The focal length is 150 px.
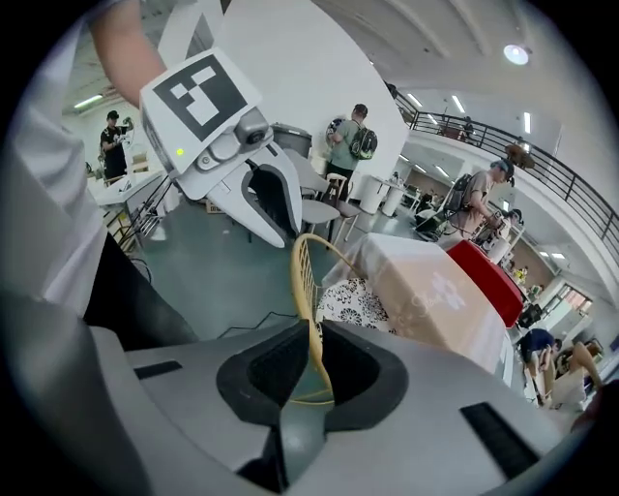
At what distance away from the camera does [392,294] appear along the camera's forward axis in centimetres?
40.6

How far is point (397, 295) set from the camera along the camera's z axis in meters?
0.38

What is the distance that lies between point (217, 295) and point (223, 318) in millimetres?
167

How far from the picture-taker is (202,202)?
60.26 inches

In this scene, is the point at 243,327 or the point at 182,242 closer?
the point at 243,327

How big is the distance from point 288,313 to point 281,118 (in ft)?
7.74

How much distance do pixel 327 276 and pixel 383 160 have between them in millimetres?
3288

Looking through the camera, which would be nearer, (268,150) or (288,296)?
(268,150)

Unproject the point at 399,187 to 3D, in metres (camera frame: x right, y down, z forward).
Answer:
(1.992, -1.396, 2.892)

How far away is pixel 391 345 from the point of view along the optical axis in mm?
61

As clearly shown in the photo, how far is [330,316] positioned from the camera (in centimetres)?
42.8

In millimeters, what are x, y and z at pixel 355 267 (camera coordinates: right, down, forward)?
(179, 79, 590)

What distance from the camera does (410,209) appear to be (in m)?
4.66

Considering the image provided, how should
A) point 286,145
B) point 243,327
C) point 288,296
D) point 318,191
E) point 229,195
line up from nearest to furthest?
point 229,195 → point 243,327 → point 288,296 → point 318,191 → point 286,145

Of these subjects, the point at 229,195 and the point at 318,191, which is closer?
the point at 229,195

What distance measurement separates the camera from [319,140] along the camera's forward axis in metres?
2.02

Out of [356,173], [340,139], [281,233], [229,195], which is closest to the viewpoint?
[229,195]

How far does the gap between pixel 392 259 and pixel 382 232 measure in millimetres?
2195

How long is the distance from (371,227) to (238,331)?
7.856ft

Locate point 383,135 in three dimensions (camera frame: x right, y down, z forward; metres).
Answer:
(1.460, -2.335, 2.379)

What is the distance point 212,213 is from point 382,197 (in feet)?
9.87

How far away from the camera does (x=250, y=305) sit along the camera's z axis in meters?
0.85

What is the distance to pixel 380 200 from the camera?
9.241 feet
